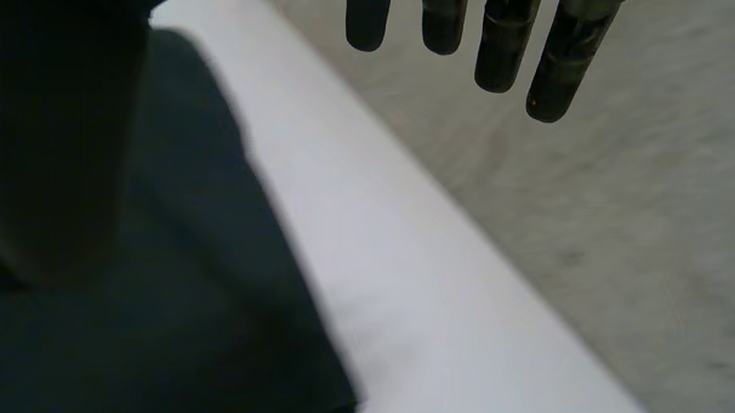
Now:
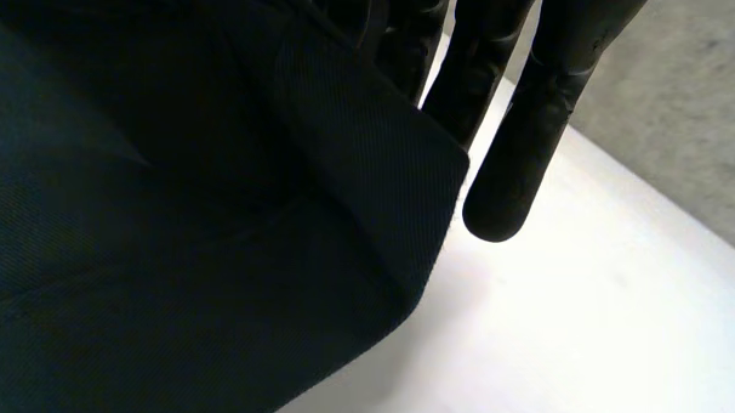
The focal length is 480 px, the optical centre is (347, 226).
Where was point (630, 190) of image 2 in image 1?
[483, 265]
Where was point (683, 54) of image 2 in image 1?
[538, 159]
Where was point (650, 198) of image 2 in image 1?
[499, 273]
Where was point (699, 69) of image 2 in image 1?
[547, 174]
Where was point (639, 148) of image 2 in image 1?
[502, 229]
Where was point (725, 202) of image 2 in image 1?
[558, 282]
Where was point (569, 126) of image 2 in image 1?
[450, 202]
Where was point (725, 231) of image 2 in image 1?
[556, 306]
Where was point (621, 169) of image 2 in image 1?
[482, 246]
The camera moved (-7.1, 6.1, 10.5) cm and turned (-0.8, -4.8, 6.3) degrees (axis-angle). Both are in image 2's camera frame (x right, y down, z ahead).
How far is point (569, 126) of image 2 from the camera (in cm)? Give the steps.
Same point in image 1: (450, 202)
Lens distortion: small
Corrected for the turn = (450, 202) rotated by (0.8, 4.8, -6.3) degrees = (489, 181)
Disparity in x = 489 − 569 = -80 px
Pixels from centre = 489 − 347 = 142 px
Depth = (focal length × move right − pixels from centre × move ahead) ÷ disparity = (480 × (-7.1) − 142 × 10.5) ÷ (-80) = (-3408 − 1491) ÷ (-80) = -4899 ÷ (-80) = 61.2 cm
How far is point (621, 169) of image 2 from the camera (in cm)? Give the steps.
Same point in image 1: (482, 246)
Lens distortion: small
Corrected for the turn = (482, 246) rotated by (0.8, 4.8, -6.3) degrees = (527, 222)
Disparity in x = 527 − 621 = -94 px
Pixels from centre = 527 − 347 = 180 px
Depth = (focal length × move right − pixels from centre × move ahead) ÷ disparity = (480 × (-7.1) − 180 × 10.5) ÷ (-94) = (-3408 − 1890) ÷ (-94) = -5298 ÷ (-94) = 56.4 cm
